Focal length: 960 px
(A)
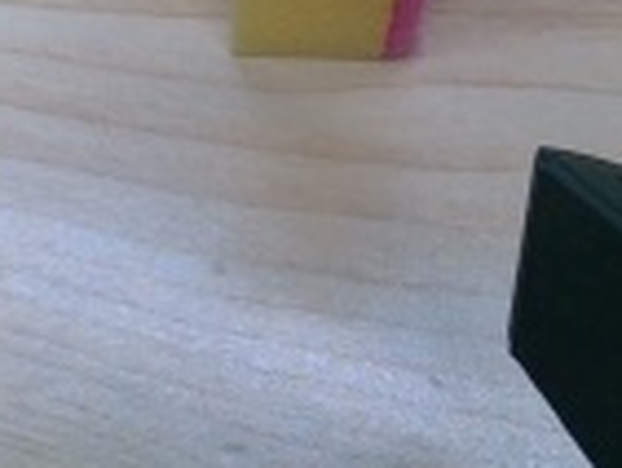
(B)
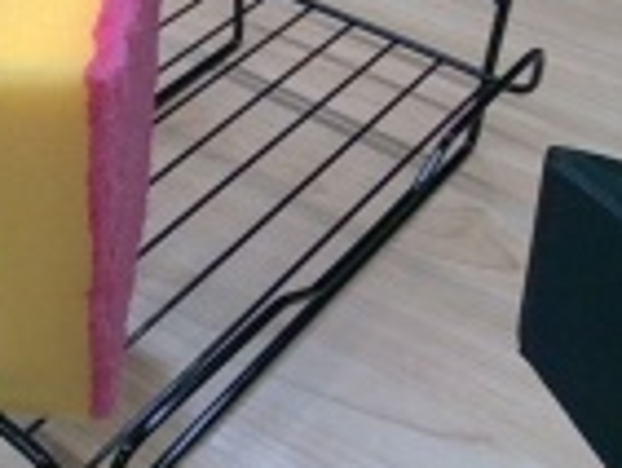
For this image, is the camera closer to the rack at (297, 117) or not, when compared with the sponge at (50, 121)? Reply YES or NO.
NO
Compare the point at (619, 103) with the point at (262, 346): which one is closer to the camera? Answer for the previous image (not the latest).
Going with the point at (262, 346).
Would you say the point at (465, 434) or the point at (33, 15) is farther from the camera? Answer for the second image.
That would be the point at (465, 434).
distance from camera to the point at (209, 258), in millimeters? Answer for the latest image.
The point at (209, 258) sits about 310 mm away.
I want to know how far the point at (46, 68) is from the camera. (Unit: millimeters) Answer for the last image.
Depth: 147 mm.
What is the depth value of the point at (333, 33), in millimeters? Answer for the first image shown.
I'd say 158 mm.
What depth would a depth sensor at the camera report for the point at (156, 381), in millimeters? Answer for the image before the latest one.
Its depth is about 133 mm.
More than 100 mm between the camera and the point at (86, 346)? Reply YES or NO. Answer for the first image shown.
YES
